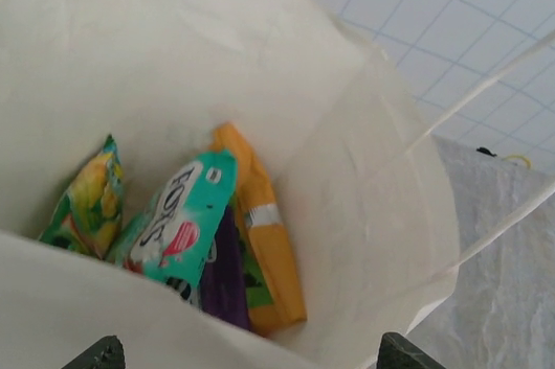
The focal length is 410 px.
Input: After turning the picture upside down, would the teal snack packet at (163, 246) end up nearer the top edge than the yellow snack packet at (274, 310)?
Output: no
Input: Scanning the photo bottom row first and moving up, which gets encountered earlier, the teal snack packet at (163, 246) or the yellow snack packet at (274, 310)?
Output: the yellow snack packet
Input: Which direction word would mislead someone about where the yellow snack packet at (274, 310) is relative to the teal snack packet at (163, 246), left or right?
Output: left
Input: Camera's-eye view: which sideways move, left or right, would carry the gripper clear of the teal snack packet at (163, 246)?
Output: right
